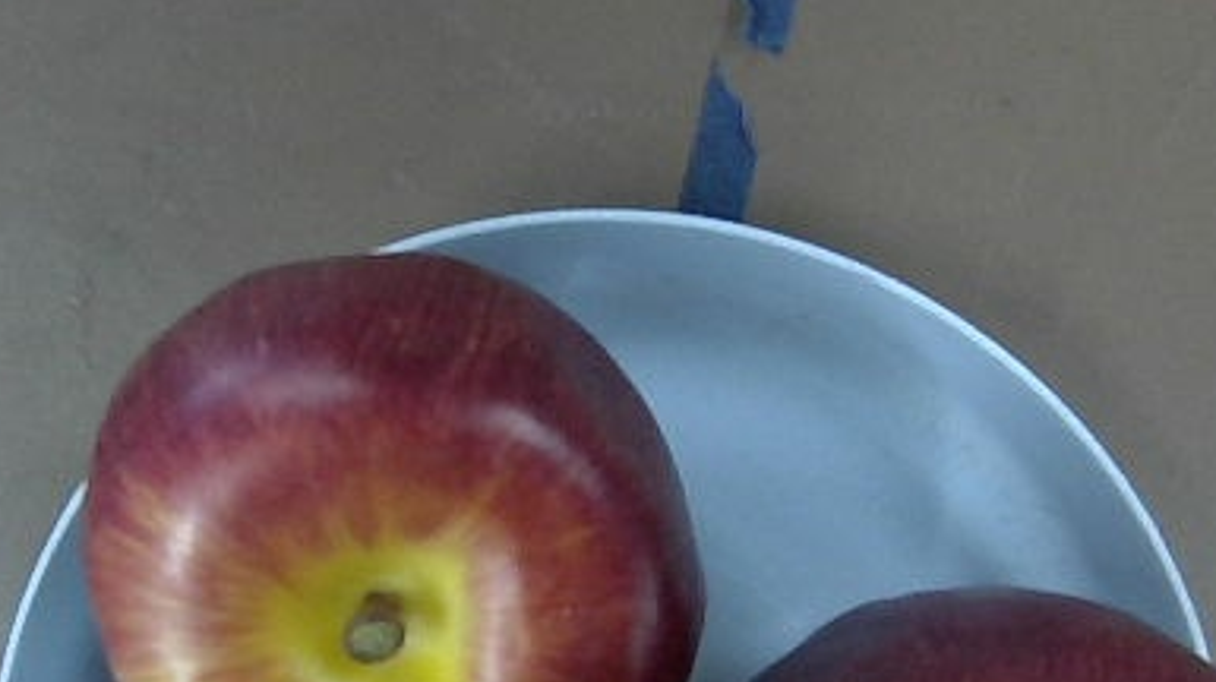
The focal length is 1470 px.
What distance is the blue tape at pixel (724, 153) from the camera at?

216 millimeters.

